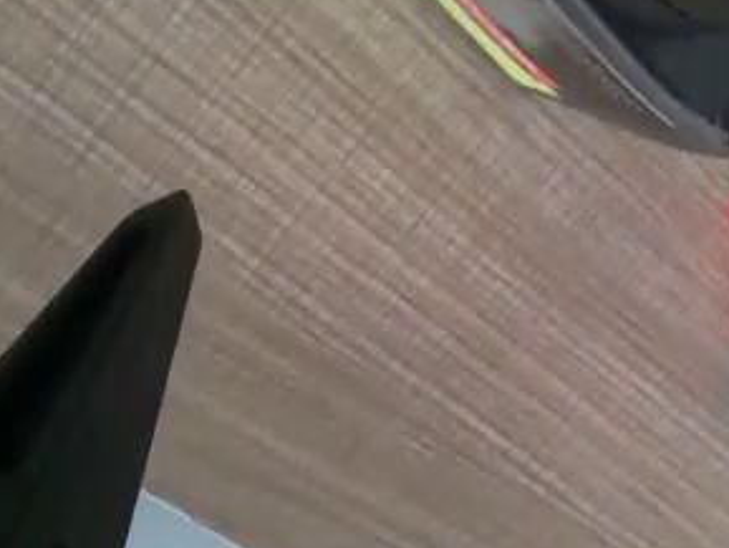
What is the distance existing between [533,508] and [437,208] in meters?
0.091

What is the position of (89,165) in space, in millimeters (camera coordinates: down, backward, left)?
(-24, -187, 60)

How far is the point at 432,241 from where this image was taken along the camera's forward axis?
0.651 ft

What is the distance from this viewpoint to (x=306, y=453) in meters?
0.214

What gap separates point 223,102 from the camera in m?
0.185

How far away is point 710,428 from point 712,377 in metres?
0.016

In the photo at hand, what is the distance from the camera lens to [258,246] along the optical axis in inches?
7.69

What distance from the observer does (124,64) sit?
7.12 inches

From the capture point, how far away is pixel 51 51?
7.06 inches

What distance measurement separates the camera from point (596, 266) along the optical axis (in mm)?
204

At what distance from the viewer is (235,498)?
21.6cm

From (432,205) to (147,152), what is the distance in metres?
0.065

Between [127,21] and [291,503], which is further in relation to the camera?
[291,503]

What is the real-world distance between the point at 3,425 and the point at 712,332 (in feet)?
0.595

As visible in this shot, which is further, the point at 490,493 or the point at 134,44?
the point at 490,493

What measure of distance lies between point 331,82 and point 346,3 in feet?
0.057

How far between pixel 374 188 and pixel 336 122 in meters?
0.018

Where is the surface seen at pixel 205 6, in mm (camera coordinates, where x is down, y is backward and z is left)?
(-57, -179, 33)

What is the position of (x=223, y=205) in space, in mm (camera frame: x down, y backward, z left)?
(-16, -192, 32)

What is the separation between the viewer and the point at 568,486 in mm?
223
